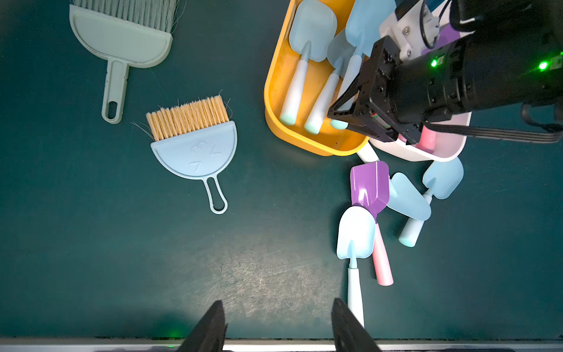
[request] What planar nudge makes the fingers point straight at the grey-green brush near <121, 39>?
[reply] 21.1cm to the left / 13.3cm up
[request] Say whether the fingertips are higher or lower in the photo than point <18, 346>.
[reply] higher
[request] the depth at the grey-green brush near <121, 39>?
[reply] 26.4cm
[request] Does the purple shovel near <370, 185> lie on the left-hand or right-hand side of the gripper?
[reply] right
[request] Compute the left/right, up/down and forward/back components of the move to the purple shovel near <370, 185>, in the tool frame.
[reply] 15.8cm to the right / 6.5cm down / 24.1cm forward
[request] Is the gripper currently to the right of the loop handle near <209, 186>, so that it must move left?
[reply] yes
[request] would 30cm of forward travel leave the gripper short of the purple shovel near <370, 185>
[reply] no
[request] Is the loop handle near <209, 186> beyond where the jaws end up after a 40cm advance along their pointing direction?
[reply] no
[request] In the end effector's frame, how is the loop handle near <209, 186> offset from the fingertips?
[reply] 10.5cm to the left / 4.8cm down / 20.4cm forward
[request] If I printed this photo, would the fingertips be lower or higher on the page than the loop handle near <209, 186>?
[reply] lower
